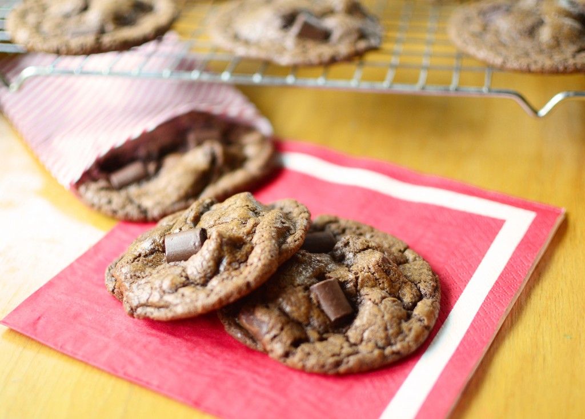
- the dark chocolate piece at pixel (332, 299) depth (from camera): 10.5 inches.
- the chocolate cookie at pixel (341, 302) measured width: 2.8 inches.
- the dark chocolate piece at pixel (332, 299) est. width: 0.3 inches.
